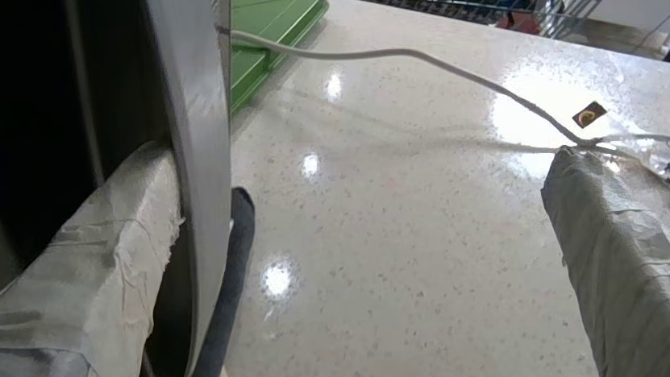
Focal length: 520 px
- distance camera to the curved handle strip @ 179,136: 116 mm
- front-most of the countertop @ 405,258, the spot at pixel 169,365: the spot at pixel 169,365
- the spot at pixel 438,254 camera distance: 381 mm
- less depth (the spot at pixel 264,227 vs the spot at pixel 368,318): the spot at pixel 368,318
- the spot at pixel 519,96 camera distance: 514 mm
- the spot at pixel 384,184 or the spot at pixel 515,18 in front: the spot at pixel 384,184
